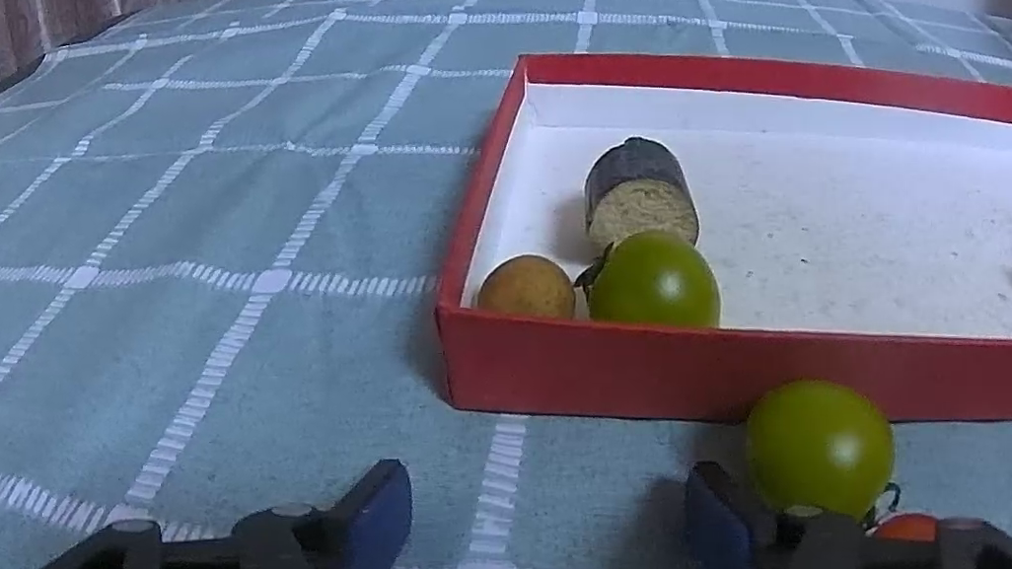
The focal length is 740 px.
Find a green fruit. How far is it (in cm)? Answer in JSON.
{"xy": [657, 281], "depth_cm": 18.2}
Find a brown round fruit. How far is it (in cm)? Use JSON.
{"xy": [526, 286], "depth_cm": 19.1}
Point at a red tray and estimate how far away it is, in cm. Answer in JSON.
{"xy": [869, 373], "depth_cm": 16.7}
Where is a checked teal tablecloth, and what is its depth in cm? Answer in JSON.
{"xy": [179, 230], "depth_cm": 26.3}
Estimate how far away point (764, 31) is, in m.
0.468
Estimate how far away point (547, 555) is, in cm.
15.2
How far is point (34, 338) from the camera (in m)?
0.210
